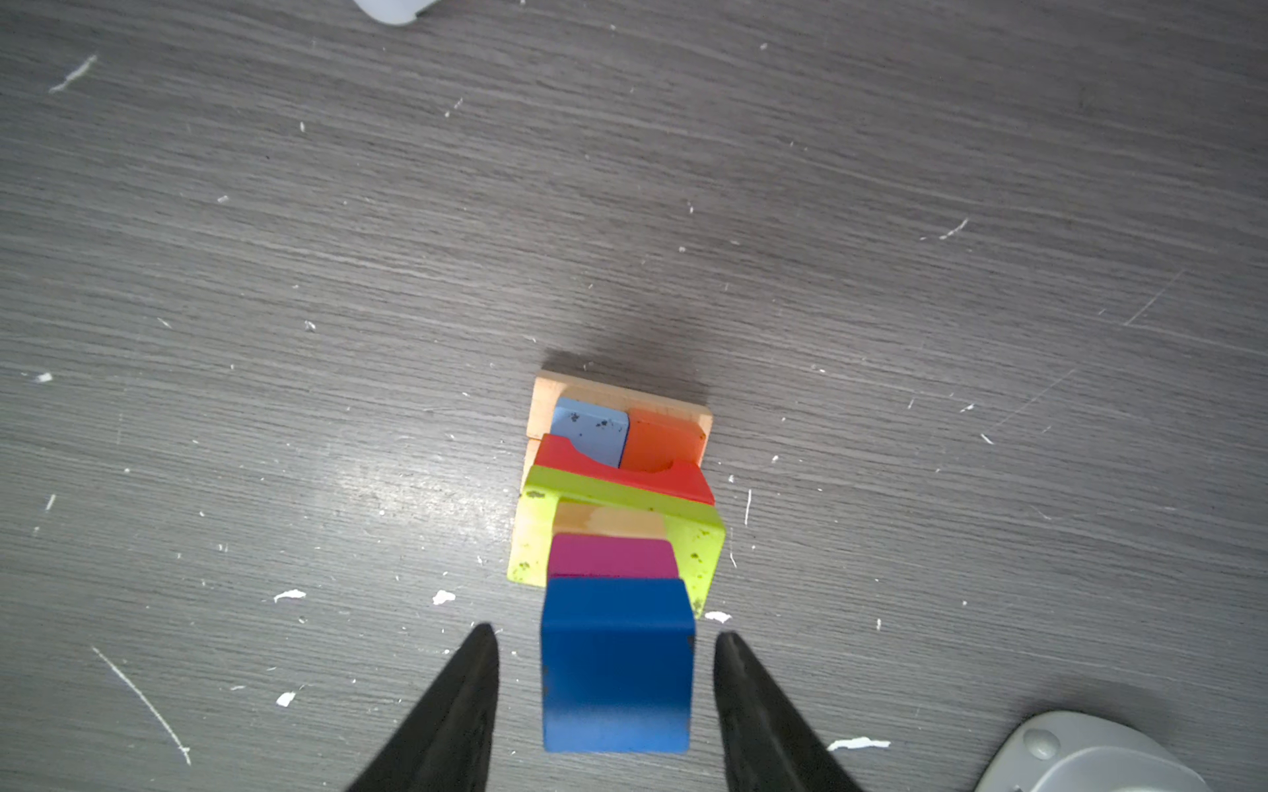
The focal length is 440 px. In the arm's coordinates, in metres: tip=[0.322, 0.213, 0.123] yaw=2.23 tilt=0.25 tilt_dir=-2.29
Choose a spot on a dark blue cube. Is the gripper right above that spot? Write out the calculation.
Dark blue cube: at (616, 662)
Where the gripper would land: (607, 651)
Gap right in the picture ≈ 0.002 m
Gap up in the picture ≈ 0.005 m (measured parallel to the ground, though from here the point appears below the landing spot)
Picture right, in the arm's axes = (cos(yaw), sin(yaw)) = (cos(2.23), sin(2.23)) = (-0.612, 0.790)
Picture up, in the arm's axes = (-sin(yaw), cos(yaw)) = (-0.790, -0.612)
Move = gap right × picture right + gap up × picture up = 0.002 × (-0.612, 0.790) + 0.005 × (-0.790, -0.612) = (-0.005, -0.001) m
New position = tip + move = (0.322, 0.213) + (-0.005, -0.001) = (0.317, 0.212) m
Length of the move = √((-0.005)² + (-0.001)²) = 0.005 m
Lined up (within 0.02 m)? 0.005 < 0.02, so yes
